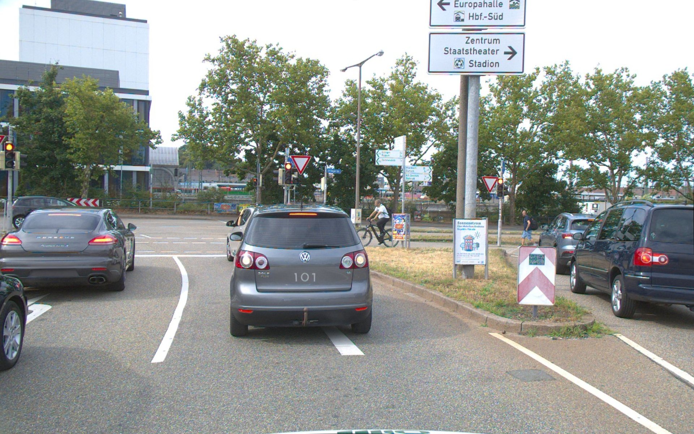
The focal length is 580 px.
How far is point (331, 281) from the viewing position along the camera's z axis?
6.67 metres

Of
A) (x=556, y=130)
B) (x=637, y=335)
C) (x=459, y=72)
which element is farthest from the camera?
(x=556, y=130)

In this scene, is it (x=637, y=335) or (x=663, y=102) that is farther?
(x=663, y=102)

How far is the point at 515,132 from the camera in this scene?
179 ft

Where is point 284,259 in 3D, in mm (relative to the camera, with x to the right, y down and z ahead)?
(-775, 497, 6602)

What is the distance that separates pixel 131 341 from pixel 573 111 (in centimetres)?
4956

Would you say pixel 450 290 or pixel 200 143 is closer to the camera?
pixel 450 290

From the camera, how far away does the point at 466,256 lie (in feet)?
37.8

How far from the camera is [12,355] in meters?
5.42

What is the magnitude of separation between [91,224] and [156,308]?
257cm

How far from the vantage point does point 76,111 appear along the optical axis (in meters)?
39.9

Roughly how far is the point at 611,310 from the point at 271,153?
40218 millimetres

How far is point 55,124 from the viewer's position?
4241 centimetres

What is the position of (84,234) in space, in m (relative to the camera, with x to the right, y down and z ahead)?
(-4.33, 0.33, 9.41)

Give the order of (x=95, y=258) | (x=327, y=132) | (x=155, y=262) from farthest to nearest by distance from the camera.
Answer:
1. (x=327, y=132)
2. (x=155, y=262)
3. (x=95, y=258)

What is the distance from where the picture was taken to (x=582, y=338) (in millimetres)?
7122

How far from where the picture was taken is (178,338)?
676cm

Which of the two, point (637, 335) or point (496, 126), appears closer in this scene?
point (637, 335)

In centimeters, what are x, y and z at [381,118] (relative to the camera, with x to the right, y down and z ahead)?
(248, -776, 4999)

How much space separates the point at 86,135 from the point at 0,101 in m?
21.1

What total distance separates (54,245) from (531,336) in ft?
23.6

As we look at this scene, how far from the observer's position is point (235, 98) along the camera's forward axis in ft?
141

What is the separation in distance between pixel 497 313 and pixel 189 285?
19.8 feet
